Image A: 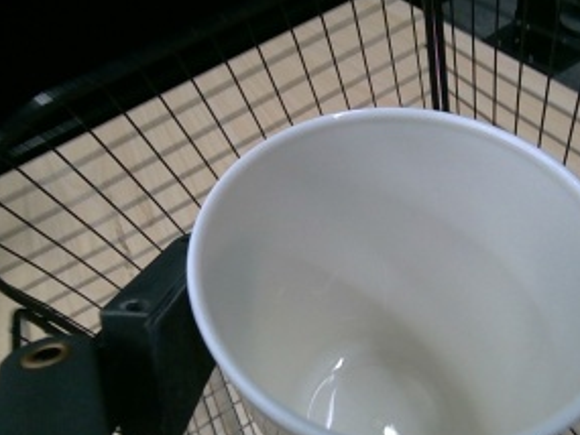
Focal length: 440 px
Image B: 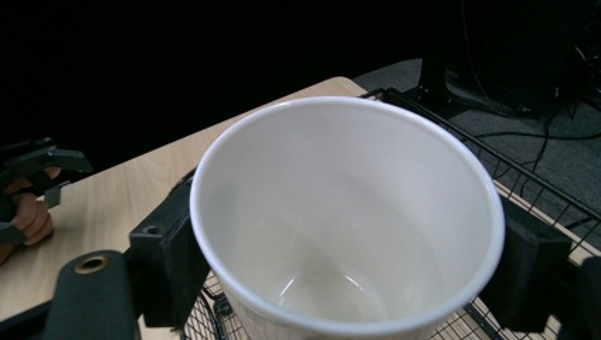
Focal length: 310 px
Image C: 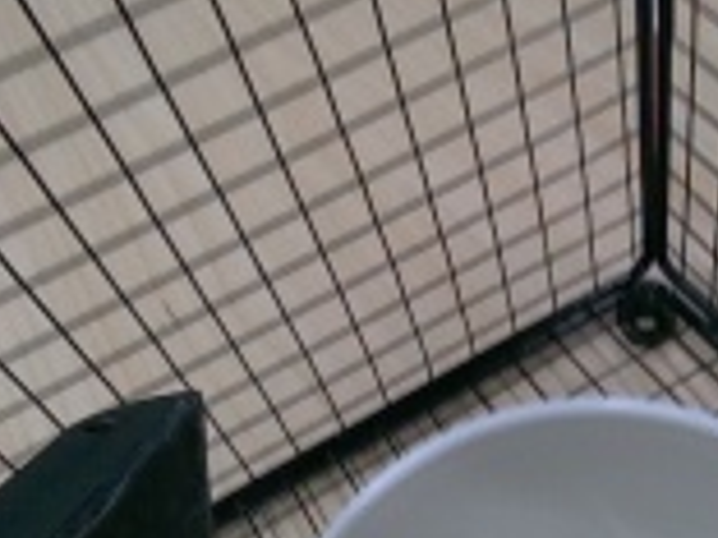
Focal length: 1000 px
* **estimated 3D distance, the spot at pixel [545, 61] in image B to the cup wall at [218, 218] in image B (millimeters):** 1589
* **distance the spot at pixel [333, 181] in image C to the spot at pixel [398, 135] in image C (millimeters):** 27
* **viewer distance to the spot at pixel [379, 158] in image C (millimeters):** 323
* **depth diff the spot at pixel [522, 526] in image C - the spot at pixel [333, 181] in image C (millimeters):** -193
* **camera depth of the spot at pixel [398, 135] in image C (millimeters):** 330
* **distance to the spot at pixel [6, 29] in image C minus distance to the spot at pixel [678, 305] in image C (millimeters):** 172
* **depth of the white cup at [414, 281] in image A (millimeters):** 111
